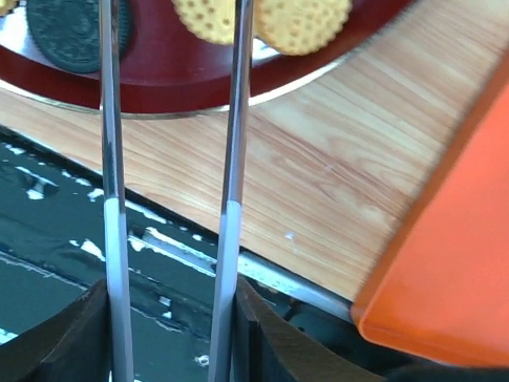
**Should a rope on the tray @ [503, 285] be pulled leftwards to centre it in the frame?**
Yes

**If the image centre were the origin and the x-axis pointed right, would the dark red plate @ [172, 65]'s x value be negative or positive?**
Negative

